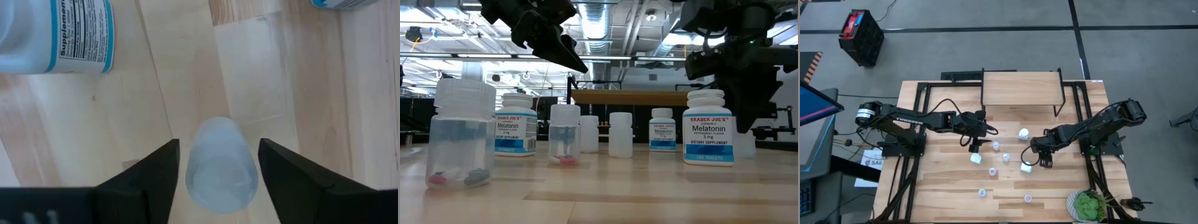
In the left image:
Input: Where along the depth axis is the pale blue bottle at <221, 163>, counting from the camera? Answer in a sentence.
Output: I'd say 8.7 centimetres.
